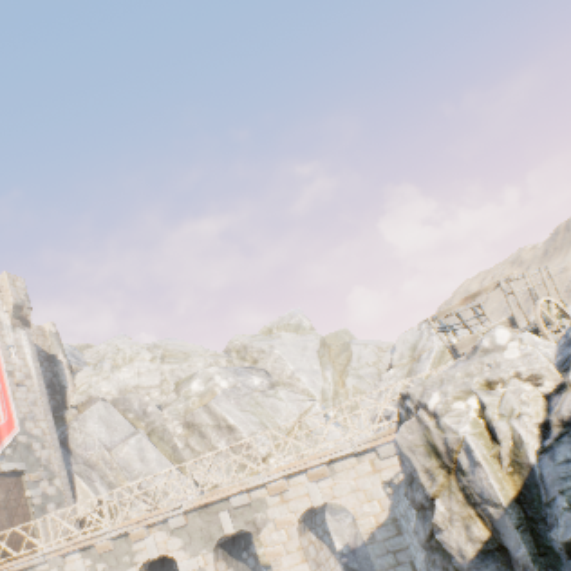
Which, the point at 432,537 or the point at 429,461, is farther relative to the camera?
the point at 432,537

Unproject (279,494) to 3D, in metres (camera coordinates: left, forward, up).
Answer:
(0.27, 17.77, -6.67)

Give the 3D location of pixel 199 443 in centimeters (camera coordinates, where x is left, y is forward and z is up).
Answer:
(559, 3555, -1025)

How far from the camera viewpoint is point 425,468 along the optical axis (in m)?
9.22

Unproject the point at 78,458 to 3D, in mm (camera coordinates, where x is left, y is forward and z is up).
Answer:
(11728, 30370, -9845)

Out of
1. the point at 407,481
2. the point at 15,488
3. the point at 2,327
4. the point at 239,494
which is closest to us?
the point at 407,481

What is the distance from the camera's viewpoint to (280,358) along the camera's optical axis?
4098 centimetres

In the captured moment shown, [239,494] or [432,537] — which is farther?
[239,494]

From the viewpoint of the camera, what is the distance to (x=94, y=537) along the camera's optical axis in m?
18.9

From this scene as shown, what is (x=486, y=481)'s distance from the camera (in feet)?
26.0

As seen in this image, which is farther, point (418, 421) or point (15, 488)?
point (15, 488)

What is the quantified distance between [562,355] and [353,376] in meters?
32.9

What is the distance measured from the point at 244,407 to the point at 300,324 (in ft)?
34.3

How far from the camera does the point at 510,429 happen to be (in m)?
7.93

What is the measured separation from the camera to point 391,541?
1663cm

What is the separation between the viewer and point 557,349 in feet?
29.6

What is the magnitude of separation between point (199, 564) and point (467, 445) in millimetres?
13026

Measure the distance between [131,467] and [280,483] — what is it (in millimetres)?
17116

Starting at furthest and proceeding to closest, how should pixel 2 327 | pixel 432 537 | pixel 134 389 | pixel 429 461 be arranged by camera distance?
1. pixel 134 389
2. pixel 2 327
3. pixel 432 537
4. pixel 429 461

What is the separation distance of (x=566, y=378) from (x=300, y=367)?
109 ft

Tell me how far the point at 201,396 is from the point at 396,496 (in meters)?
21.8

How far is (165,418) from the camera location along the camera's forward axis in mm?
36888

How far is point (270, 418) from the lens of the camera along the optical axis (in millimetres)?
36722
